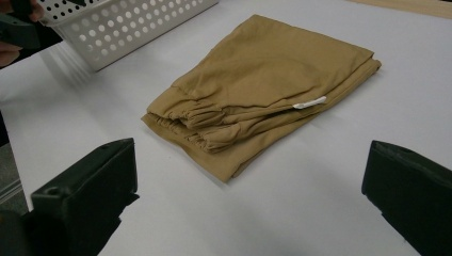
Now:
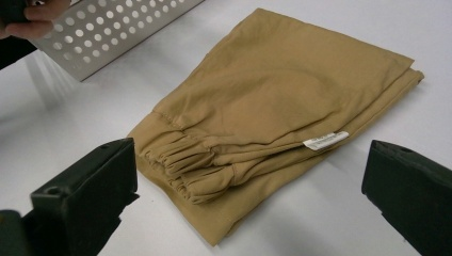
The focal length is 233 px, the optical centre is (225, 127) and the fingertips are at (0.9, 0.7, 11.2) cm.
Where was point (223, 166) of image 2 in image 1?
[231, 124]
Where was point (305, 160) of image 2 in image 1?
[294, 121]
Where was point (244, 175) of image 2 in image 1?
[247, 130]
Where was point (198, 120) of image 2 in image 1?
[209, 93]
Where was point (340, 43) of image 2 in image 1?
[320, 40]
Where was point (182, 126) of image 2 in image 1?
[196, 97]
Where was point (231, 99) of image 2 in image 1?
[235, 79]
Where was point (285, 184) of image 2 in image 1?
[279, 138]
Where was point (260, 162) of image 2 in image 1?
[260, 121]
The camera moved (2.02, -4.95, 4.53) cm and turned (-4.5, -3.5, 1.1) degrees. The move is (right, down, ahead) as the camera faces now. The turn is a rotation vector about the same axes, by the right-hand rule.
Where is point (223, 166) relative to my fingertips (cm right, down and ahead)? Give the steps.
Same point in image 1: (231, 124)
Lens distortion: small
Corrected for the turn = (231, 124) rotated by (4.5, 3.5, -1.1) degrees = (245, 105)
Parallax in y = 105 − 166 = -61 px
Pixels from centre = 105 − 127 = -22 px
Depth = (focal length × move down − pixels from centre × move ahead) / parallax = (233 × (-4.95) − (-22) × 4.53) / (-61) = (-1153.35 − (-99.66)) / (-61) = -1053.69 / (-61) = 17.3 cm
Right of the camera = (x − centre x) × depth / focal length = (223 − 225) × 17.3 / 233 = -0.1 cm
Down from the camera = (y − centre y) × depth / focal length = (166 − 127) × 17.3 / 233 = 2.9 cm
From the fingertips = (right, down, depth) − fingertips = (-0.1, 2.9, 17.3) − (0.9, 0.7, 11.2) = (-1.0, 2.2, 6.1) cm
Is that point where the fingertips would close? no
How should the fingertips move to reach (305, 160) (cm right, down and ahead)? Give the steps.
Same point in image 1: (294, 121)
Lens distortion: small
Corrected for the turn = (294, 121) rotated by (4.5, 3.5, -1.1) degrees = (310, 101)
Parallax in y = 101 − 160 = -59 px
Pixels from centre = 101 − 127 = -26 px
Depth = (focal length × move down − pixels from centre × move ahead) / parallax = (233 × (-4.95) − (-26) × 4.53) / (-59) = (-1153.35 − (-117.78)) / (-59) = -1035.57 / (-59) = 17.6 cm
Right of the camera = (x − centre x) × depth / focal length = (305 − 225) × 17.6 / 233 = 6.0 cm
Down from the camera = (y − centre y) × depth / focal length = (160 − 127) × 17.6 / 233 = 2.5 cm
From the fingertips = (right, down, depth) − fingertips = (6.0, 2.5, 17.6) − (0.9, 0.7, 11.2) = (5.1, 1.8, 6.4) cm
Is that point where the fingertips would close? no
